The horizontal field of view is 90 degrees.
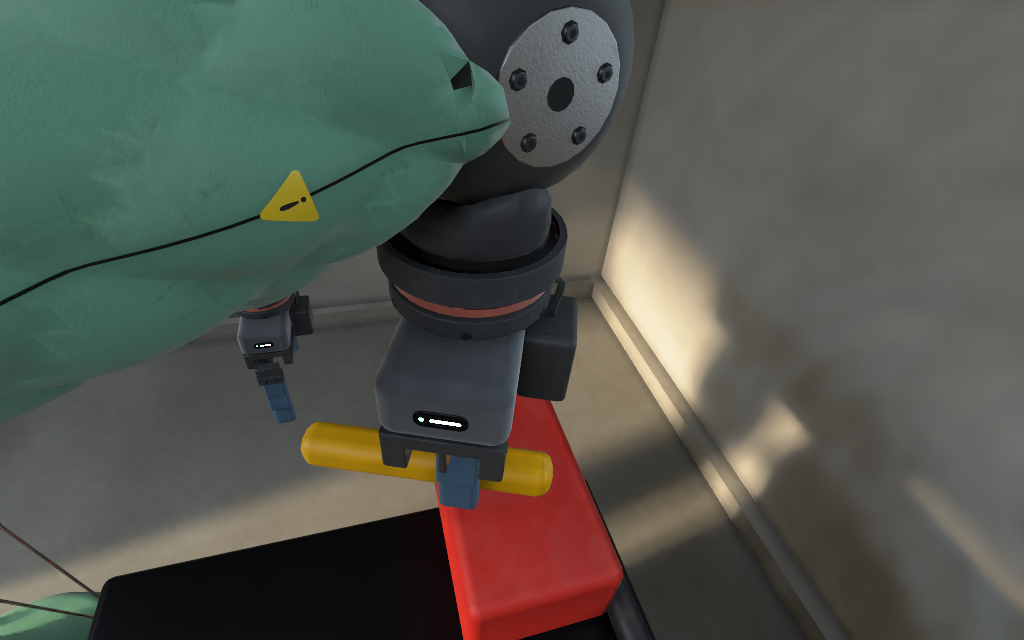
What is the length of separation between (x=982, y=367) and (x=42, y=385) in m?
1.497

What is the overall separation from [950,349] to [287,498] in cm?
199.5

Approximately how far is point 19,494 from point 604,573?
212.4 centimetres

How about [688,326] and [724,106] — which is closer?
[724,106]

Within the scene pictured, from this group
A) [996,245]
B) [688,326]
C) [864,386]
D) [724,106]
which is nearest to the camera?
[996,245]

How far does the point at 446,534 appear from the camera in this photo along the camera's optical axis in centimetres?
78.1

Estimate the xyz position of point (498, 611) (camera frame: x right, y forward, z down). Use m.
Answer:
(-0.017, 0.641, 0.365)

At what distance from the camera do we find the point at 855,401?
55.60 inches

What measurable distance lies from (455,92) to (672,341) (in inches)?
89.26

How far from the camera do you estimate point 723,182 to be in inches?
71.55

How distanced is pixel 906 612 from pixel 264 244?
1823mm

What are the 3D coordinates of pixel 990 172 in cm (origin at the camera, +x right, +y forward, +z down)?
(98.0, 104.7, -30.2)

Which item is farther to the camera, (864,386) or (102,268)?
(864,386)

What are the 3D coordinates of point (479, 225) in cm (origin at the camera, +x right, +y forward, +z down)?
(-0.9, 14.5, -2.7)

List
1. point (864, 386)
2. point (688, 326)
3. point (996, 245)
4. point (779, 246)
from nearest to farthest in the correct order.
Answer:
point (996, 245) < point (864, 386) < point (779, 246) < point (688, 326)

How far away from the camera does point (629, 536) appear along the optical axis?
1.814 meters

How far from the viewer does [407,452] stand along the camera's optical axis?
0.192 m

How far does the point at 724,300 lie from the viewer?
188.8 centimetres

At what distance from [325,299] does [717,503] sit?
6.365ft

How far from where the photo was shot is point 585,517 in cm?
73.8

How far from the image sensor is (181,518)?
5.696 feet

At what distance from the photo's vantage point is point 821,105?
1.403 metres

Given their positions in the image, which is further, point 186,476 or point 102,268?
point 186,476
